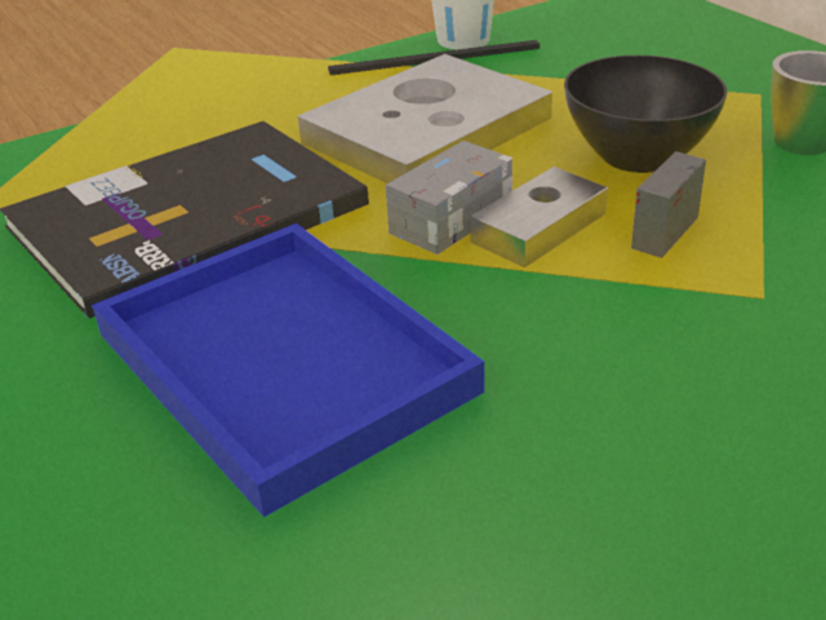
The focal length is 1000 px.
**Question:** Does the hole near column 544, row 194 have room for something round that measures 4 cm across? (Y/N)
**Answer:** N

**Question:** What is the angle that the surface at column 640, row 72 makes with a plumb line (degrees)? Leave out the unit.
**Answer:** 17

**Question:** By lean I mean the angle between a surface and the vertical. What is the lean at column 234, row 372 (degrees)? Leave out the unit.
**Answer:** 90

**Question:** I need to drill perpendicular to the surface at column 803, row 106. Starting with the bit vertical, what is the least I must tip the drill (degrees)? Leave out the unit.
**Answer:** 81

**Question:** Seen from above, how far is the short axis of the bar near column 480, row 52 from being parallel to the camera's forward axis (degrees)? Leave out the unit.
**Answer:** 14

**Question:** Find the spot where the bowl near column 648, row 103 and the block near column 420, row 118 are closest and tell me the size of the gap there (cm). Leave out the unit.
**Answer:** 4

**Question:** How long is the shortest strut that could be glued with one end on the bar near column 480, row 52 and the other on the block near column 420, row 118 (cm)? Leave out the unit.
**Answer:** 4

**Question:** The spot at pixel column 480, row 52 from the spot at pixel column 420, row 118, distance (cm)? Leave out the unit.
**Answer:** 19

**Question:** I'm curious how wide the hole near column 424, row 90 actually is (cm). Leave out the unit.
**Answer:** 5

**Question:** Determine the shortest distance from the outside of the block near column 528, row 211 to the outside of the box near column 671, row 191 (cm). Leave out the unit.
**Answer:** 3

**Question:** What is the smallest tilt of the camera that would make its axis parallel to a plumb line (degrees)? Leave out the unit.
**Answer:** 54

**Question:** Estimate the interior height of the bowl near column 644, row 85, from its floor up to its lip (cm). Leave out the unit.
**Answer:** 5

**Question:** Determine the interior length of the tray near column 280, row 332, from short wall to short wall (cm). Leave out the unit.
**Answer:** 17

